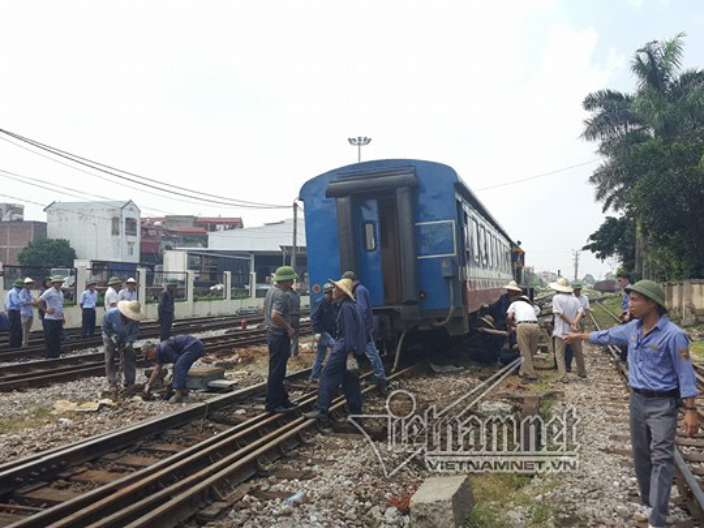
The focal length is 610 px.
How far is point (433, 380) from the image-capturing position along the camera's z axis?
1004 cm

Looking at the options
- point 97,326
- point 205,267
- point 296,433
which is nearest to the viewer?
point 296,433

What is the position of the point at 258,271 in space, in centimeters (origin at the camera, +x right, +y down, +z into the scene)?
(-772, 65, 5077)

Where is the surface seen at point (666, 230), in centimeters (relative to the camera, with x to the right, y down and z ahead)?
(1302, -140, 2493)

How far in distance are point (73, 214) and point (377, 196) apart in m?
51.2

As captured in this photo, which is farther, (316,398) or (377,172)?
(377,172)

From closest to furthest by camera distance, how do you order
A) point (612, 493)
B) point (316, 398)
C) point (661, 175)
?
1. point (612, 493)
2. point (316, 398)
3. point (661, 175)

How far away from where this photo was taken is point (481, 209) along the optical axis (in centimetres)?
1234

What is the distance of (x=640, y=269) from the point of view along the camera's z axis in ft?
118

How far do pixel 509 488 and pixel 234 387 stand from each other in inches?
204

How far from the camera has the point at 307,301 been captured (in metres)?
41.1

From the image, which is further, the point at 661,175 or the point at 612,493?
the point at 661,175

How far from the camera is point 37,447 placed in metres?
6.25

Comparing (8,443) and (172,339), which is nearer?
(8,443)

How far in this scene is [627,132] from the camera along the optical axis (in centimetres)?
3402

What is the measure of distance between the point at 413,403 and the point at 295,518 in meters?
3.67

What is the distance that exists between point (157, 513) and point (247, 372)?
7.43 meters

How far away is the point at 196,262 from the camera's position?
1972 inches

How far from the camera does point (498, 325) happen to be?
1194 centimetres

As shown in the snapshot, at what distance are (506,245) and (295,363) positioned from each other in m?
8.22

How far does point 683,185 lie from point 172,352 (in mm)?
21798

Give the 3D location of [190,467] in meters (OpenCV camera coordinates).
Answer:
(-1.39, 1.76, 5.32)

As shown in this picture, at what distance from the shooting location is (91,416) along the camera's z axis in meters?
7.74
